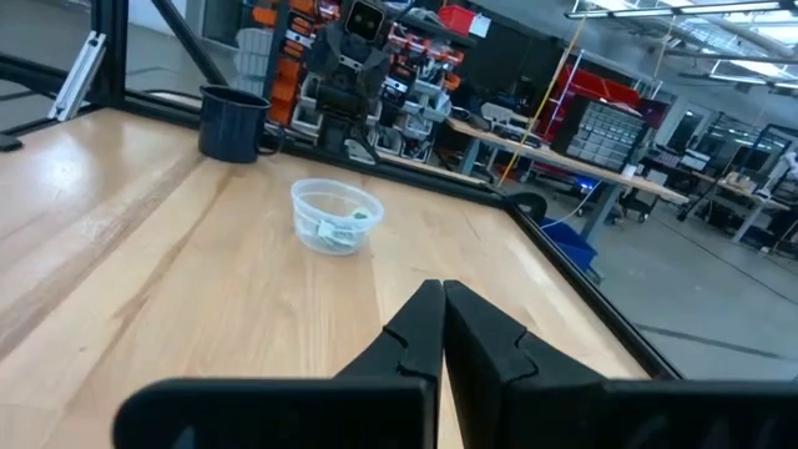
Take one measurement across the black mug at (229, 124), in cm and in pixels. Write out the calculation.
True size: about 8.1 cm
Edges: (201, 118), (260, 131)
Apparent size = sqrt((260 - 201)^2 + (131 - 118)^2) = 60 px
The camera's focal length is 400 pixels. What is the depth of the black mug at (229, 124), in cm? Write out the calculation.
Distance = focal length * true size / apparent size = 400 * 8.1 / 60 = 54.0 cm
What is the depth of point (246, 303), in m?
0.331
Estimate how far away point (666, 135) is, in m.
5.033
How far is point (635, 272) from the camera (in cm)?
344.2
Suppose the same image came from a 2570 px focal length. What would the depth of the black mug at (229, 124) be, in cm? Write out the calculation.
Distance = focal length * true size / apparent size = 2570 * 8.1 / 60 = 346.9 cm
